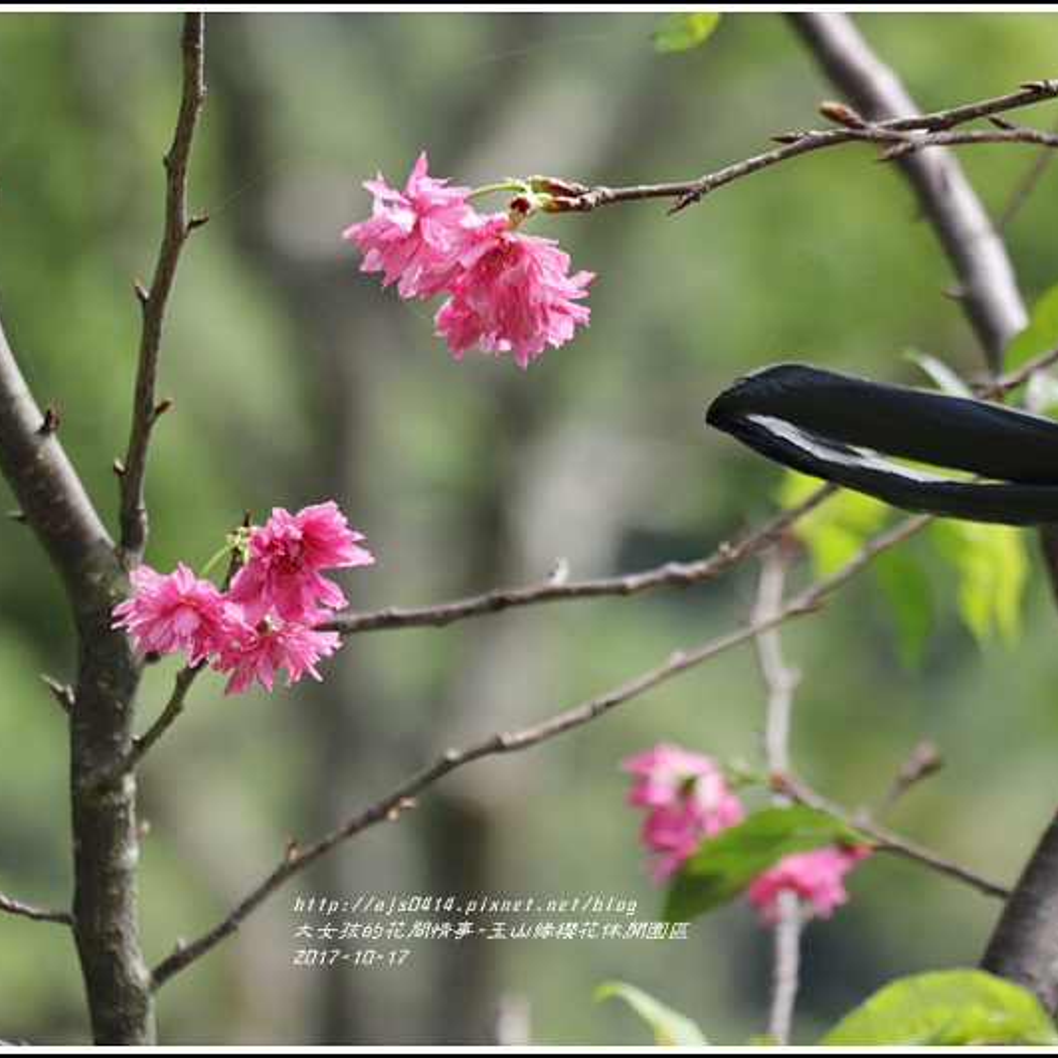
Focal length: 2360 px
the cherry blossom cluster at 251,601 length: 7 cm
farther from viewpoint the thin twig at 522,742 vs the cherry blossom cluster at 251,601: The thin twig
